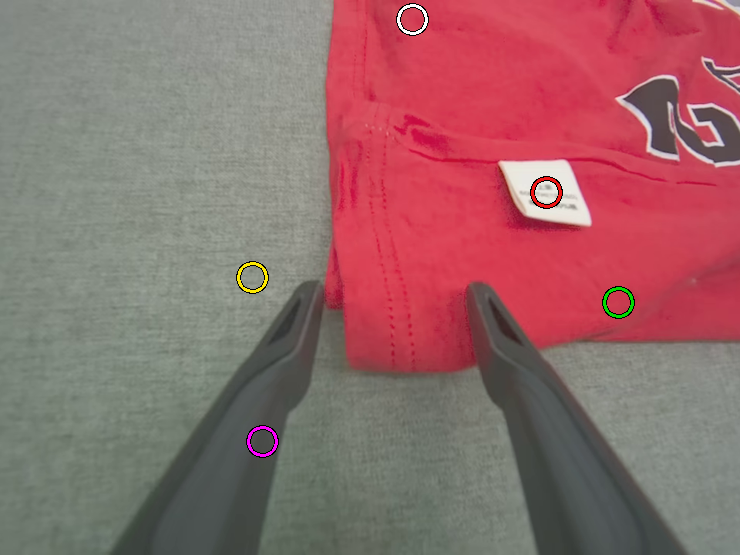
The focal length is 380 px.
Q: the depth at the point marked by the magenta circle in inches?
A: 2.7
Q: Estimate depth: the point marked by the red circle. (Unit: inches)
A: 5.2
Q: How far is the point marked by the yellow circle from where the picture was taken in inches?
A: 5.0
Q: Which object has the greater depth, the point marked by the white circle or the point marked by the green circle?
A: point marked by the white circle
